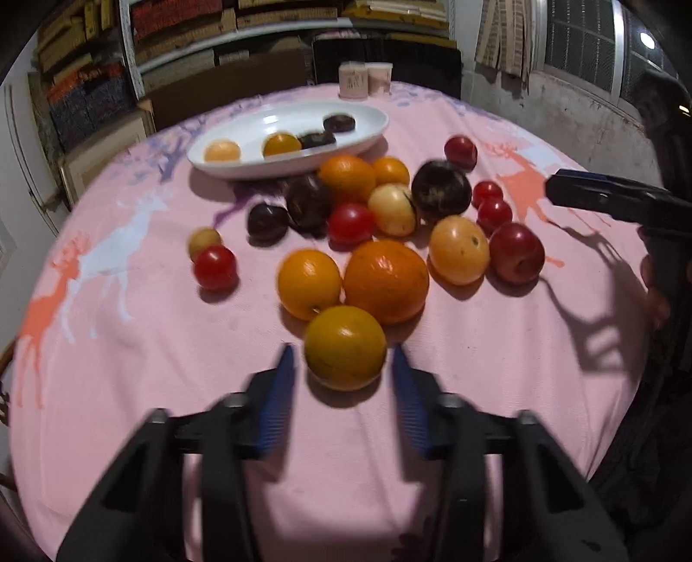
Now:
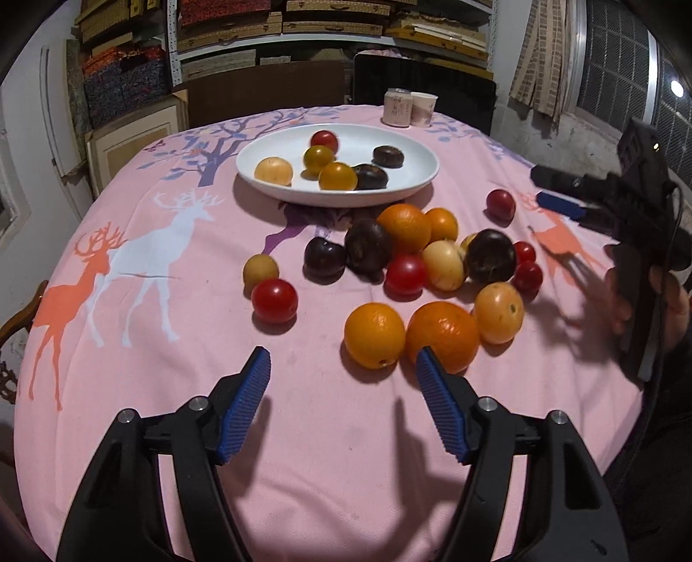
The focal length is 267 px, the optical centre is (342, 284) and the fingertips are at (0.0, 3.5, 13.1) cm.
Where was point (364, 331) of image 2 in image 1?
[293, 280]
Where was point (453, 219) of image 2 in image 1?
[402, 167]
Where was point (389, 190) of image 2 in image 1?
[333, 149]
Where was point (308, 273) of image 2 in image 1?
[251, 239]
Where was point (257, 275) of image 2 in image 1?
[198, 247]
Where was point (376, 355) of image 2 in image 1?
[307, 302]
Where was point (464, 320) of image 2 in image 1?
[408, 256]
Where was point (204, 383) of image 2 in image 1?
[155, 358]
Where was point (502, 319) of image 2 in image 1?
[464, 254]
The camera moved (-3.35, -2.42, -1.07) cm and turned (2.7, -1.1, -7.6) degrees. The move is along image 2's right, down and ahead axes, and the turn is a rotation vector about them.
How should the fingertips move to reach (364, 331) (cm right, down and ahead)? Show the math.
Match in image 1: (293, 280)
Lens distortion: small
Corrected for the turn = (293, 280) rotated by (-2.7, 1.1, 7.6) degrees = (298, 286)
Disparity in x = 298 - 364 = -66 px
Pixels from centre = 298 - 342 = -44 px
Depth = (focal length * move right - pixels from centre * move ahead) / disparity = (267 * (-3.35) - (-44) * (-1.07)) / (-66) = (-894.45 - 47.08) / (-66) = -941.53 / (-66) = 14.3 cm
Right of the camera = (x - centre x) * depth / focal length = (364 - 342) * 14.3 / 267 = 1.2 cm
Down from the camera = (y - centre y) * depth / focal length = (331 - 284) * 14.3 / 267 = 2.5 cm
From the fingertips = (right, down, depth) - fingertips = (1.2, 2.5, 14.3) - (0.0, 3.5, 13.1) = (1.2, -1.0, 1.2) cm
Between the fingers? maybe
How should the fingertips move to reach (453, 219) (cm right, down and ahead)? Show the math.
Match in image 1: (402, 167)
Lens distortion: too large to triangulate
Depth by eye: about 22.0 cm
Right of the camera: about 9.9 cm
Down from the camera: about -5.9 cm
From the fingertips = (right, down, depth) - fingertips = (9.9, -5.9, 22.0) - (0.0, 3.5, 13.1) = (9.9, -9.4, 8.9) cm
Between the fingers? no
